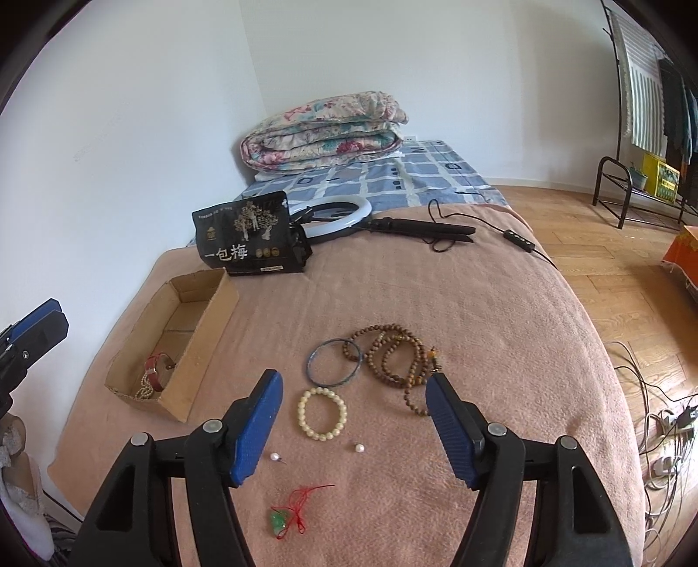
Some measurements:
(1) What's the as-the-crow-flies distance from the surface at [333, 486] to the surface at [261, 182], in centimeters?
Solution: It's about 127.4 centimeters.
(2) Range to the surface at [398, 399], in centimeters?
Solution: 27.2 centimeters from the camera.
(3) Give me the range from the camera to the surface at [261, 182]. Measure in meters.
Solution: 1.152 meters or so.
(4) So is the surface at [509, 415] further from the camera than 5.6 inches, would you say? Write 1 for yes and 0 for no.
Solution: 1
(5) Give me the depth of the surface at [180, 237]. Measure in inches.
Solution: About 30.0 inches.
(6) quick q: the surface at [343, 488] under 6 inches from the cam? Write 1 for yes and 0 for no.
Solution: 0
